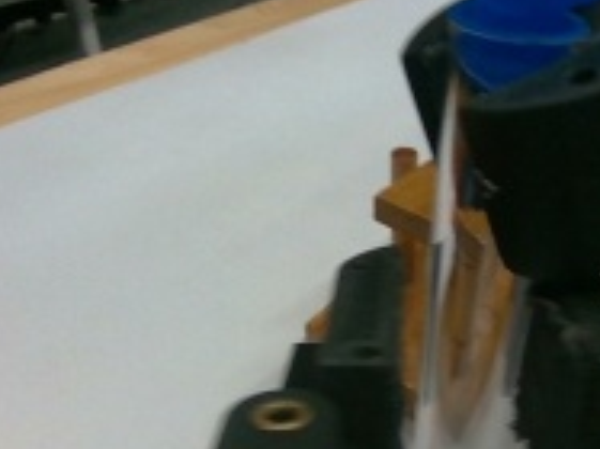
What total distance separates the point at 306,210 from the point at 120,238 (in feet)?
0.287

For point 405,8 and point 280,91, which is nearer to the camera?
point 280,91

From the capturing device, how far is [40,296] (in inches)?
12.07

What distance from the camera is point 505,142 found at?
0.061m

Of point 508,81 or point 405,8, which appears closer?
point 508,81

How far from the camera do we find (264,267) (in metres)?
0.315

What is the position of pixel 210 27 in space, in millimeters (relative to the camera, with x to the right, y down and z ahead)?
(-71, -162, 607)

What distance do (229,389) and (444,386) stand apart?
7.16 inches

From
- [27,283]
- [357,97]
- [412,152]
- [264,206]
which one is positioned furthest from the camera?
[357,97]

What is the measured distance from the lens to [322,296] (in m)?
0.296

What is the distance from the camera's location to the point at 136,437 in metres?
0.243

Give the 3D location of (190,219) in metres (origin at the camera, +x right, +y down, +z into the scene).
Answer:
(-0.051, -0.002, 0.346)

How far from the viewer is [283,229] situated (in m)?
0.336

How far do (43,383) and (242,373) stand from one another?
0.236ft

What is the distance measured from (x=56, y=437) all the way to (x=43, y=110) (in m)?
0.297

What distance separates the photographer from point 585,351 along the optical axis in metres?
0.067

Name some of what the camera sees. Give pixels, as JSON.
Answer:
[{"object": "clear tube", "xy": [457, 380]}]

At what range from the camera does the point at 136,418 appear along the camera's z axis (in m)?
0.250
